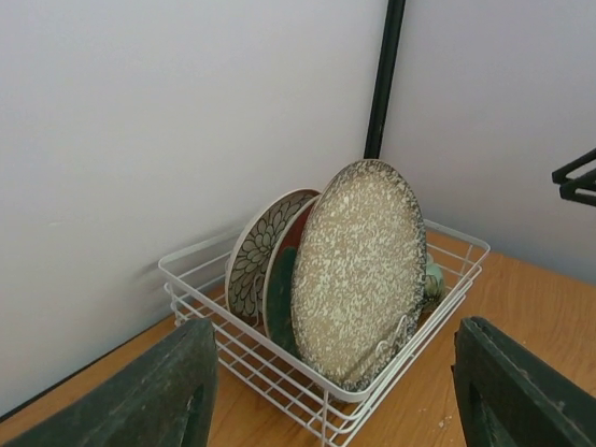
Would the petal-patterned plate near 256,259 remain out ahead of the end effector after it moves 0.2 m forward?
Yes
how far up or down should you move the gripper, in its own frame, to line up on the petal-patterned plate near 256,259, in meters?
0.221 m down
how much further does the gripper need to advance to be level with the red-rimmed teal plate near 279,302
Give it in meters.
Roughly 0.277 m
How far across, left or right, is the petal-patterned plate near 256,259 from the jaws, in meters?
0.093 m to the left
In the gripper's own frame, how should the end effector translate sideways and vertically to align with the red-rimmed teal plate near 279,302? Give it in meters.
0.055 m to the left, 0.218 m down
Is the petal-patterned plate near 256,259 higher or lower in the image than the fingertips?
Higher
